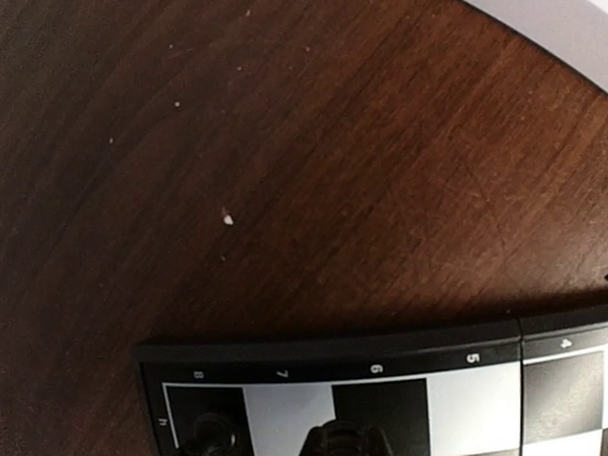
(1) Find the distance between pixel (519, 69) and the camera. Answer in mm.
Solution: Maybe 135 mm.
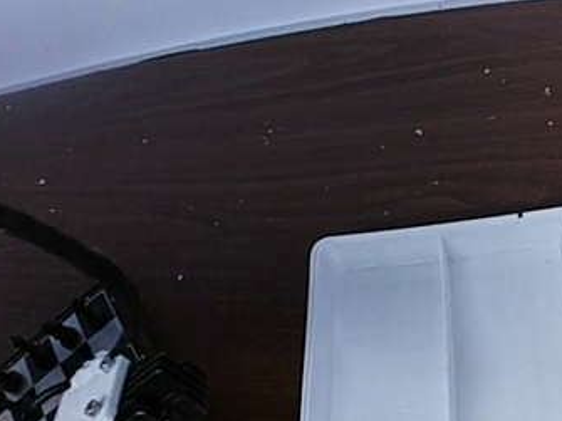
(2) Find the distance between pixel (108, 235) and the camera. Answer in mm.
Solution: Maybe 514 mm.
